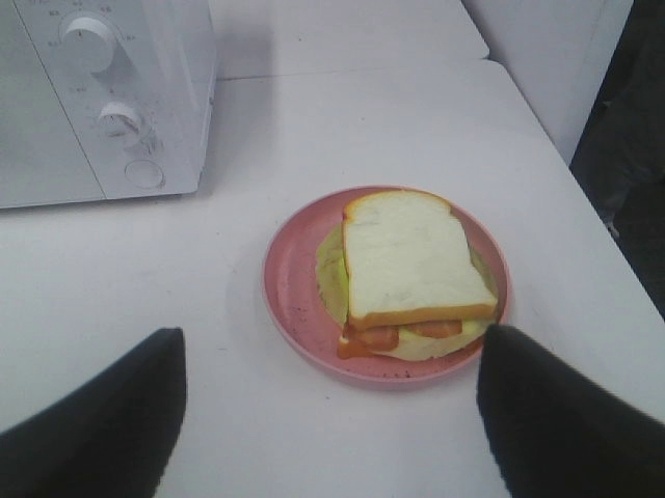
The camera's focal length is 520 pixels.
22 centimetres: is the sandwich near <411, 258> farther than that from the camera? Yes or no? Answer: yes
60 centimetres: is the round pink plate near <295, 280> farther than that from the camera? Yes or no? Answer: no
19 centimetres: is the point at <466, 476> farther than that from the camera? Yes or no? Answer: yes
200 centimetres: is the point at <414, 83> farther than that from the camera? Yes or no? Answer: no
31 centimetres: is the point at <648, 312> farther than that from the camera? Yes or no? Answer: yes
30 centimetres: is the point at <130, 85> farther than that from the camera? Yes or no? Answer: yes
